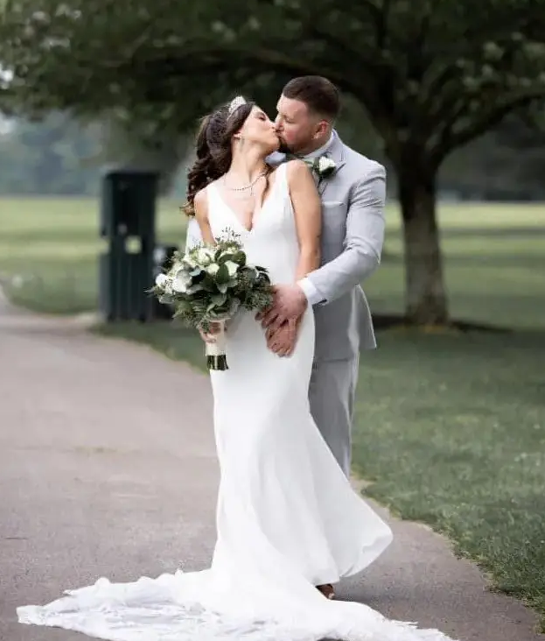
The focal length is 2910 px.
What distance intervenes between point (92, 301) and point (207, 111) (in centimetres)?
1027

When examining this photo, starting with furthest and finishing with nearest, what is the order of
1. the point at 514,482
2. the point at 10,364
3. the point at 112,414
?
the point at 10,364 → the point at 112,414 → the point at 514,482

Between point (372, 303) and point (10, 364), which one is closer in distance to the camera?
point (10, 364)

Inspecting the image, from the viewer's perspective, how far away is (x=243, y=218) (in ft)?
35.9

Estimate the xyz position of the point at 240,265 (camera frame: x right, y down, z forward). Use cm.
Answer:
(-12, -20, 1061)

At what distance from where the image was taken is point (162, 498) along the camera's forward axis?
1541 cm

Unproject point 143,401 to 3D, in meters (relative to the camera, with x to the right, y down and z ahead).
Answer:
(-1.01, 0.64, 22.92)

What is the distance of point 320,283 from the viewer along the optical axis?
1083 centimetres

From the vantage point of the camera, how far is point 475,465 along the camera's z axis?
1794 cm

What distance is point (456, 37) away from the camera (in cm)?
3425

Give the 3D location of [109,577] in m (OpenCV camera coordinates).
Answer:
(-0.67, 1.05, 11.92)

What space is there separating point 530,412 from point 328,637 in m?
12.8

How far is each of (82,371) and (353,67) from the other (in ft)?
32.7

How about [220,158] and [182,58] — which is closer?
[220,158]

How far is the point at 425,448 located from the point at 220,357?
8334 mm

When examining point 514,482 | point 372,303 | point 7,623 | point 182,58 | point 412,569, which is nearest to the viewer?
point 7,623

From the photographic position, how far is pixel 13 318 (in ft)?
135

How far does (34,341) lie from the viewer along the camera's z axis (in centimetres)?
3314

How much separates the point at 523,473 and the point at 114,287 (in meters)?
21.1

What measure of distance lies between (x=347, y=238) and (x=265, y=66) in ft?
82.6

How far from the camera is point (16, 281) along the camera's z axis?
61.5 metres

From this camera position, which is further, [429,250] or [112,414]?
[429,250]

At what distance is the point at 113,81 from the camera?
36033 millimetres
